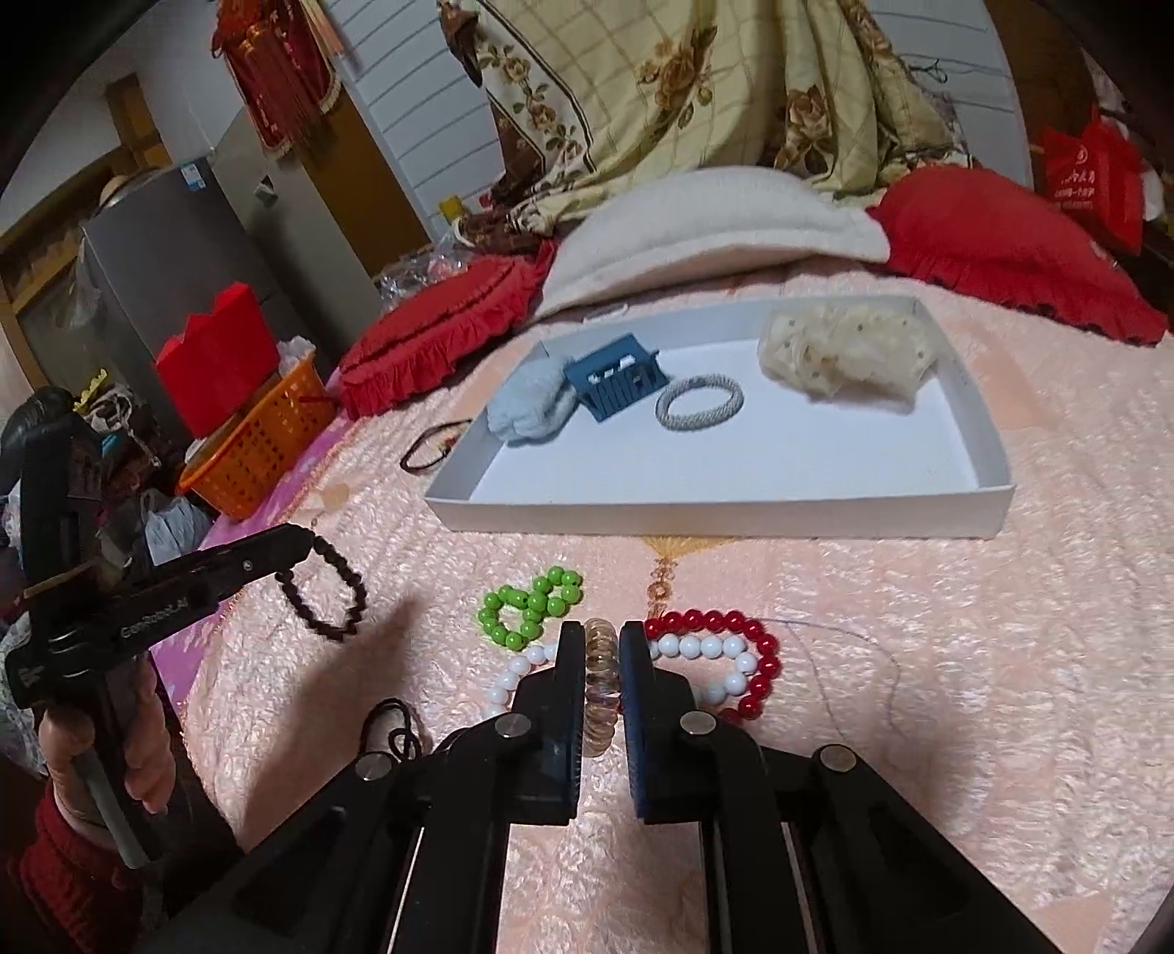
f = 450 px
### To end up at the light blue scrunchie @ [529, 412], should the white tray @ [734, 507] be nudged left or right?
Left

### Versus the blue clip @ [617, 386], is the cream scrunchie @ [844, 353] further right or further left in the image?
Right

### Would you say the blue clip @ [617, 386] is wider than 10 centimeters?
No

